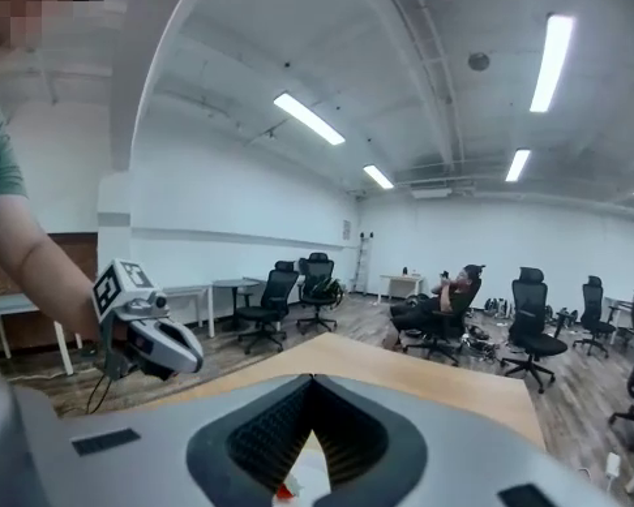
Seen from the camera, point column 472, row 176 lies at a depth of 3.41 meters.
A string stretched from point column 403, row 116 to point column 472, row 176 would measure 2.03 meters.
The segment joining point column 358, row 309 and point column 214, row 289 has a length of 2.85 meters.
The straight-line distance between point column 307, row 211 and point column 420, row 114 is 2.87 meters.
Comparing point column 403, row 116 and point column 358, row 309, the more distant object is point column 358, row 309.
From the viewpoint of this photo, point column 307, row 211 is 4.41 meters away.
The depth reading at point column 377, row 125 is 3.06 meters.
